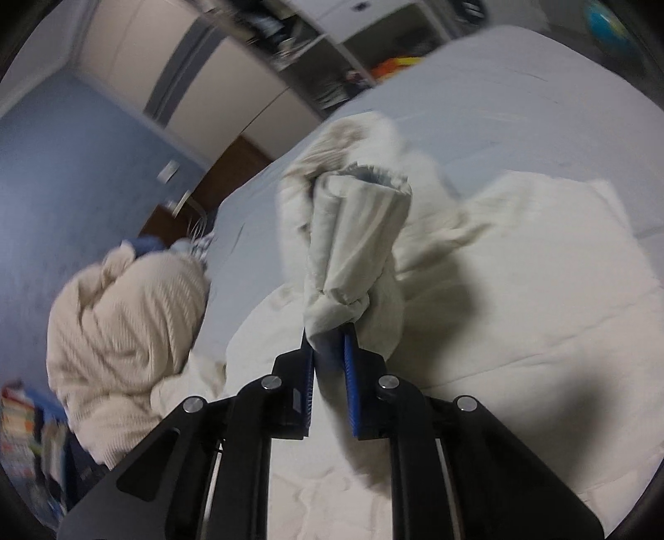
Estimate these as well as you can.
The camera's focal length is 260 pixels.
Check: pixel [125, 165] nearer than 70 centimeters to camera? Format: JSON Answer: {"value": false}
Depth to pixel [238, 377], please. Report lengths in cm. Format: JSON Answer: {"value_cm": 35.7}
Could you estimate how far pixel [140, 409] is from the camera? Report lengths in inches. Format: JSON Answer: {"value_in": 19.3}
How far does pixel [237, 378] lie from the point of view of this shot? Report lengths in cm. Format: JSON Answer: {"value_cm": 35.9}
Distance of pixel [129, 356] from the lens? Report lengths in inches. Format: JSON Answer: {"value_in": 20.7}
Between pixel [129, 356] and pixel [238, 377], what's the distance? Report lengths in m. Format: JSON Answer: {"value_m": 0.464}
